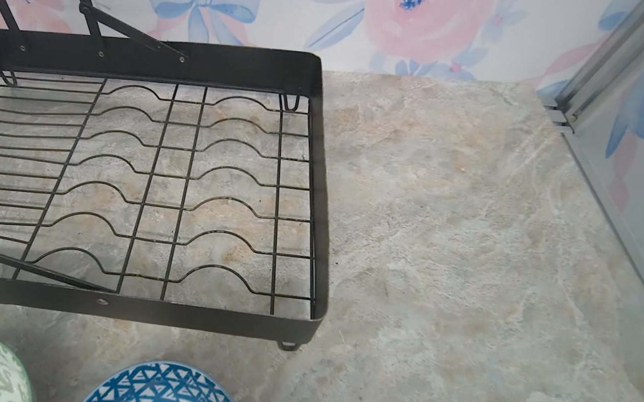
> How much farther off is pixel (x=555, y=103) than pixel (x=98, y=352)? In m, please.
0.348 m
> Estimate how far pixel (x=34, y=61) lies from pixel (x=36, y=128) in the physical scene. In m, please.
0.078 m
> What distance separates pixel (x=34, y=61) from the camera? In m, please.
0.346 m
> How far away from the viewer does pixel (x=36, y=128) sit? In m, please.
0.336 m
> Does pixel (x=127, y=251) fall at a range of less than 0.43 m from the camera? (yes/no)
yes
